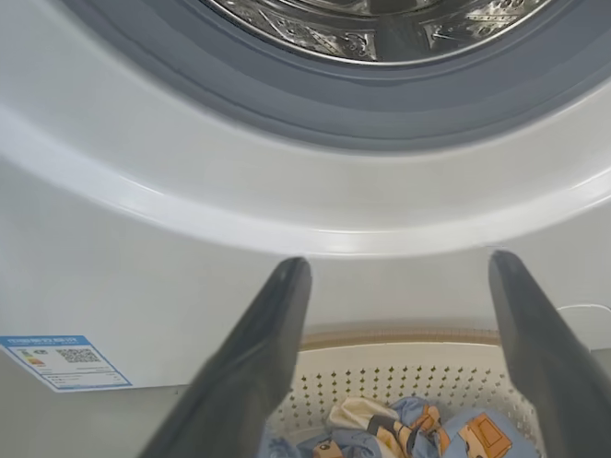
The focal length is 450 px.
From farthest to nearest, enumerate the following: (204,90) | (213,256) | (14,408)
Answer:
(14,408), (213,256), (204,90)

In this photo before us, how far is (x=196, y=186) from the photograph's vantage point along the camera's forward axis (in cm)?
27.3

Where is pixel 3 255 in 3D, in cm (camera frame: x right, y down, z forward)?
(-16.7, 1.4, 30.0)

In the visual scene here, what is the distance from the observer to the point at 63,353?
0.41m

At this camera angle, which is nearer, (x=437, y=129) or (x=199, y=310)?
(x=437, y=129)

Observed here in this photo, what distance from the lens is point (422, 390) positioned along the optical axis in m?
0.41

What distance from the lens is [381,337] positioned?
1.222 feet

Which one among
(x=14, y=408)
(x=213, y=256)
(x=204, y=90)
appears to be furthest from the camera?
(x=14, y=408)

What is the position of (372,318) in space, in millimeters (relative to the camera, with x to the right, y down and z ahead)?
(53, 70, 369)

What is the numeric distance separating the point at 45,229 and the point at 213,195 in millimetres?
87

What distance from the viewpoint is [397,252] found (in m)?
0.31

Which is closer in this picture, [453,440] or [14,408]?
[453,440]

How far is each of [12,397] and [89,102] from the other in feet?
1.27

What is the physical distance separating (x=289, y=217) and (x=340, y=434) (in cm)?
21.7

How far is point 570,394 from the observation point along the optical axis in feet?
0.23

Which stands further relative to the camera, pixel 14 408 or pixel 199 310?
pixel 14 408

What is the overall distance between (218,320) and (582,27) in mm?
309

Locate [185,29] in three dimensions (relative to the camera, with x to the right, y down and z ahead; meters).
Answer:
(-0.055, -0.093, 0.222)

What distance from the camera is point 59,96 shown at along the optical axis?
225 millimetres

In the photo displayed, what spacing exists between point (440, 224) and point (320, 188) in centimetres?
8.8

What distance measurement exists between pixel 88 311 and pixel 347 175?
8.12 inches

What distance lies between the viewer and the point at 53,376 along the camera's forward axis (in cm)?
44.6

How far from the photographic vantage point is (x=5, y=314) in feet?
1.17
